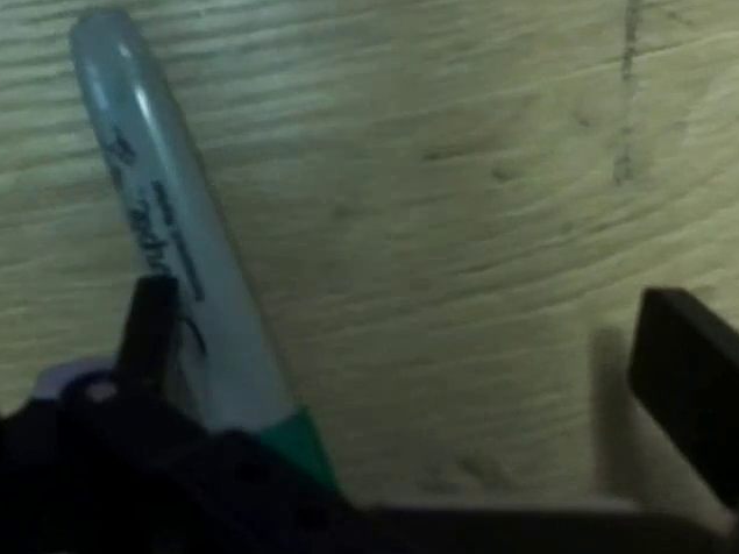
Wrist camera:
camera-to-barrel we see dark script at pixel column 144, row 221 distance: 16 cm.
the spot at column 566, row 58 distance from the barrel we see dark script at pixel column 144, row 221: 10 cm.
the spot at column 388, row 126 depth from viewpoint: 18 cm.
